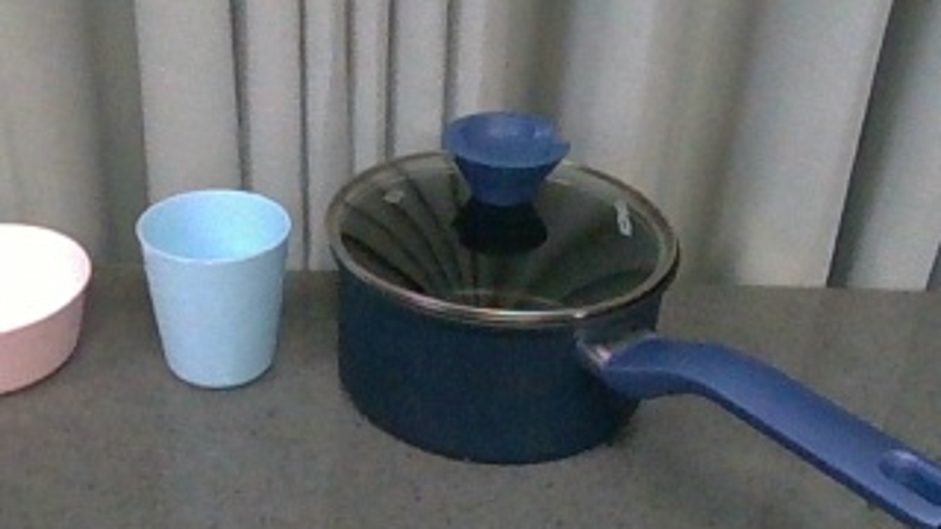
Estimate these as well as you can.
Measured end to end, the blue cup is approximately 10.9 centimeters.
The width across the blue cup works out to 6.5 centimeters.
